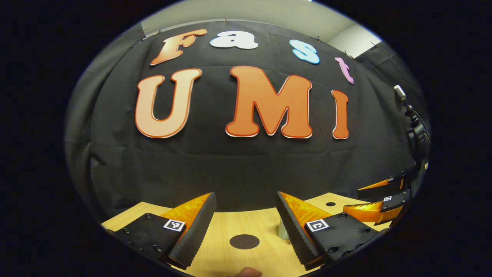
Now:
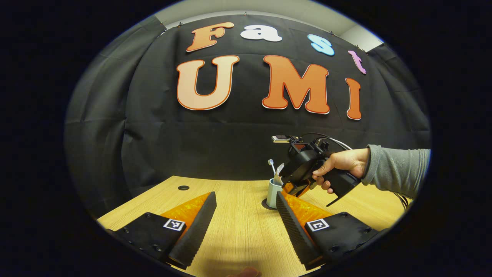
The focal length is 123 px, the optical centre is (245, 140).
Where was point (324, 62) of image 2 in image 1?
[307, 72]
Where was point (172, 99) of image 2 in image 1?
[133, 121]
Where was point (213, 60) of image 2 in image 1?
[173, 76]
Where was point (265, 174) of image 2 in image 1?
[237, 206]
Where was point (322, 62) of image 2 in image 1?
[304, 73]
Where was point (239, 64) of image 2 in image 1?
[201, 79]
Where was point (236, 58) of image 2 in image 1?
[198, 72]
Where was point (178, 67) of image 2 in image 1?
[139, 84]
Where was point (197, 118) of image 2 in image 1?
[154, 147]
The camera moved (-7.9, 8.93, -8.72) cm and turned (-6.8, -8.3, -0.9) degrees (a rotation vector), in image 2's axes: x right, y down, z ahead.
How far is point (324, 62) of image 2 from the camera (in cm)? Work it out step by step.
Same point in image 1: (307, 72)
Lens distortion: too large to triangulate
Depth ~ 46.2 cm
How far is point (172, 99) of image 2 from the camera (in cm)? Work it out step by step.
Same point in image 1: (133, 121)
Lens distortion: too large to triangulate
Depth ~ 51.2 cm
